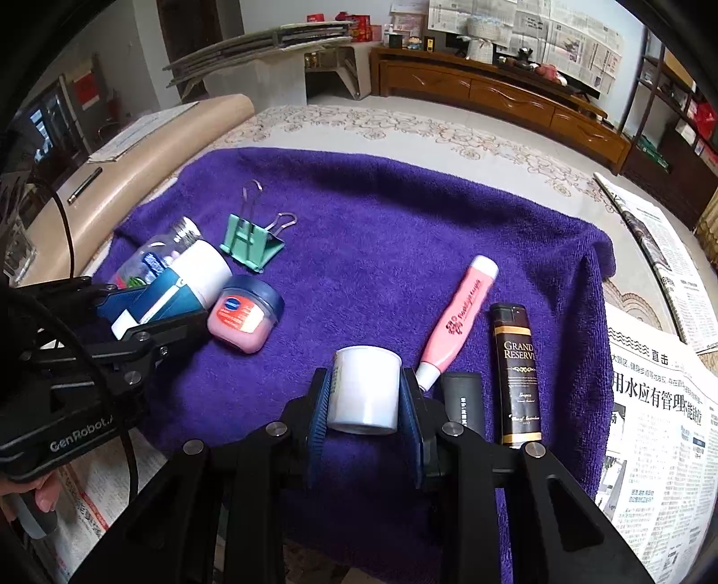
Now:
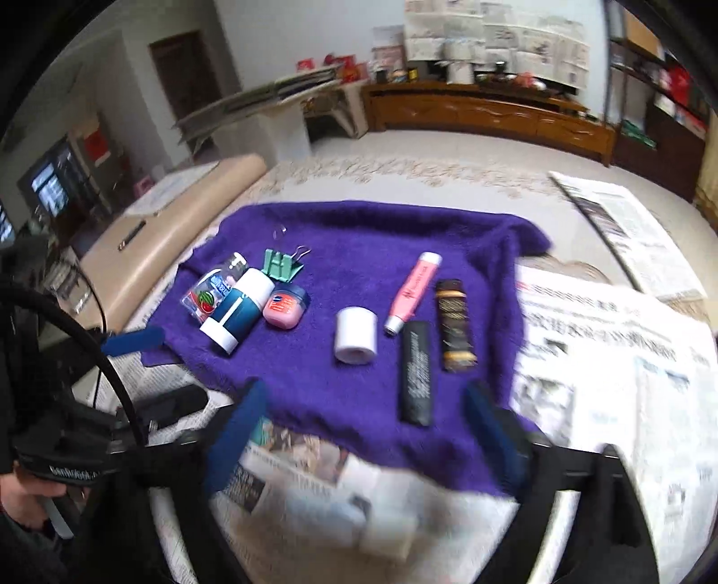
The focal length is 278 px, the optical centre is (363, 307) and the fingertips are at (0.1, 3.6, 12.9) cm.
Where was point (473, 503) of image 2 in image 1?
out of view
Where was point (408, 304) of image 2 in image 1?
[451, 343]
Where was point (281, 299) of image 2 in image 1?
[237, 305]
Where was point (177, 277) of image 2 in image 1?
[112, 248]
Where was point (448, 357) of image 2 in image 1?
[508, 436]
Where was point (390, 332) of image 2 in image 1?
[422, 386]
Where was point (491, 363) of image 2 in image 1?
[563, 443]
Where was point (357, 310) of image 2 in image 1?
[372, 351]
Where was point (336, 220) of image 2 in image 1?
[340, 181]
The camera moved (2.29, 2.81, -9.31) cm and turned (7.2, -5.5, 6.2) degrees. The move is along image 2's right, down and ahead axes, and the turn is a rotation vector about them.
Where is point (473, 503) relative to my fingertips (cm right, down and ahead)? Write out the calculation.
Match in image 1: out of view, so can't triangulate
Depth ≈ 12.8 cm
Right of the camera ≈ 6.7 cm
Down from the camera ≈ 12.0 cm
From the fingertips = (right, down, depth) - fingertips = (6.7, 12.0, 12.8) - (0.1, 3.6, 12.9) = (6.6, 8.4, -0.1) cm
Between the fingers? no
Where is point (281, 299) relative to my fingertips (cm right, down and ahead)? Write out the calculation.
Match in image 1: (237, 305)
Lens distortion: small
Without the rotation = (237, 305) rotated by (-7.2, 5.5, -6.2) degrees = (269, 351)
Parallax in y = 351 - 299 = 52 px
Pixels from centre = 351 - 307 = 44 px
Depth = (focal length * move down - pixels from centre * move ahead) / parallax = (278 * 2.81 - 44 * (-9.31)) / 52 = (781.18 - (-409.64)) / 52 = 1190.82 / 52 = 22.9 cm
Right of the camera ≈ -7.0 cm
Down from the camera ≈ -0.6 cm
From the fingertips = (right, down, depth) - fingertips = (-7.0, -0.6, 22.9) - (0.1, 3.6, 12.9) = (-7.1, -4.2, 10.0) cm
Between the fingers? no
